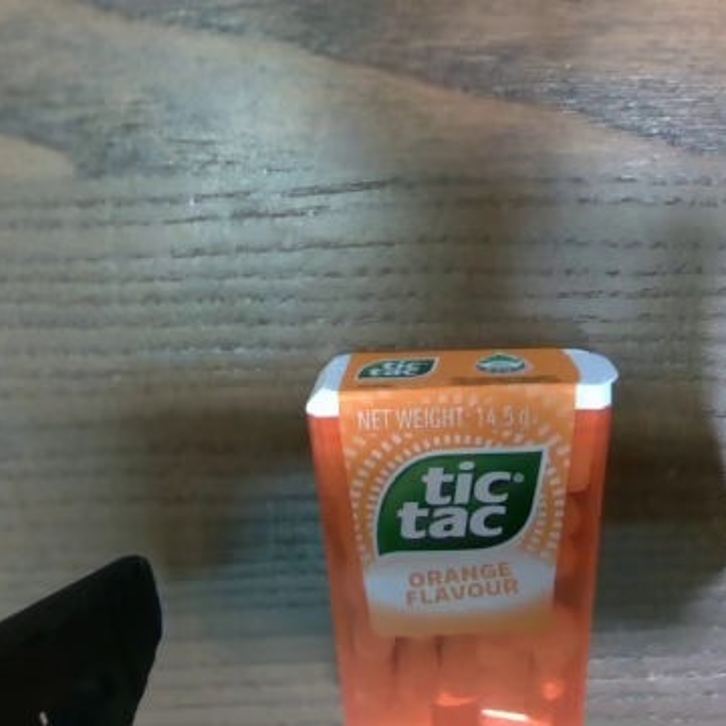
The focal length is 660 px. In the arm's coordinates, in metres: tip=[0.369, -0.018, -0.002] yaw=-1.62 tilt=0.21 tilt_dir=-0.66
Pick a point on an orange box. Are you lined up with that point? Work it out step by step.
Orange box: pixel (456, 432)
Spot straight below the gripper: (447, 606)
Offset right in the picture ≈ 0.001 m
Offset up in the picture ≈ 0.030 m
Picture right, in the arm's axes = (cos(yaw), sin(yaw)) = (cos(-1.62), sin(-1.62)) = (-0.049, -0.999)
Picture up, in the arm's axes = (-sin(yaw), cos(yaw)) = (0.999, -0.049)
Move = offset right × picture right + offset up × picture up = 0.001 × (-0.049, -0.999) + 0.030 × (0.999, -0.049) = (0.030, -0.002) m
New position = tip + move = (0.369, -0.018) + (0.030, -0.002) = (0.399, -0.020) m
Distance to move = √(0.030² + (-0.002)²) = 0.030 m
Lined up (within 0.02 m)? 0.030 ≥ 0.02, so no
